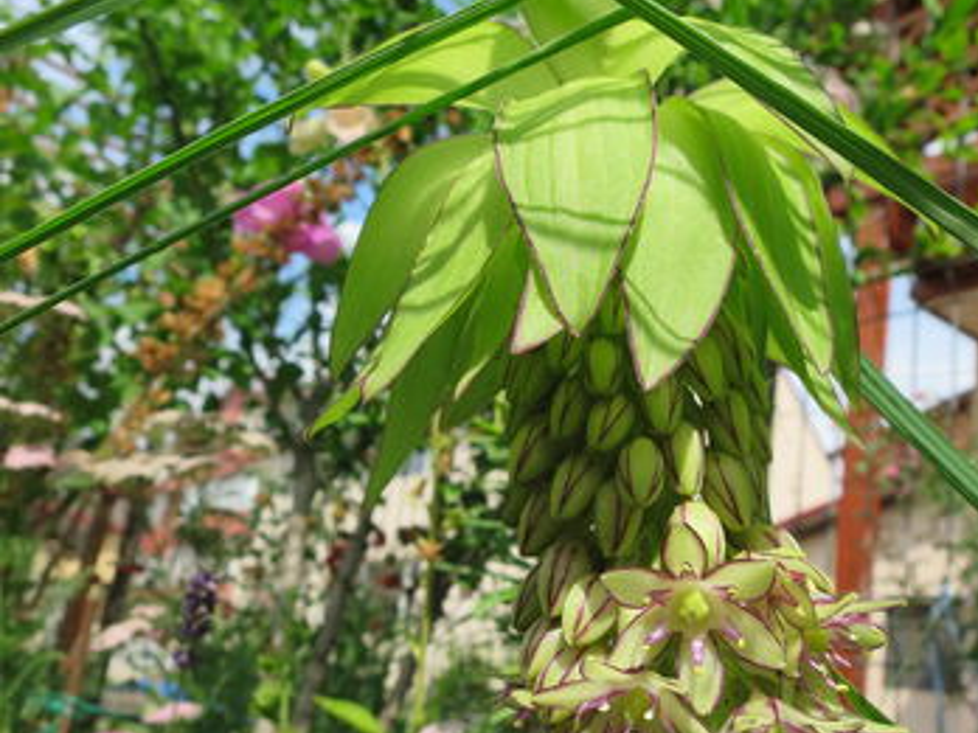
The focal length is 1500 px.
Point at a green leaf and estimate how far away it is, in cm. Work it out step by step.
Position in the image: (678, 245)
Endpoints: (653, 386), (692, 108)
Size in the image = sqrt((692 - 653)^2 + (386 - 108)^2) = 281 px
True size: about 5.1 cm
Depth = focal length * true size / size in the image = 1500 * 5.1 / 281 = 27.2 cm
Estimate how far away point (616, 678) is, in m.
0.262
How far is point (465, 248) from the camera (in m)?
0.287
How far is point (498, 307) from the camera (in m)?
0.300
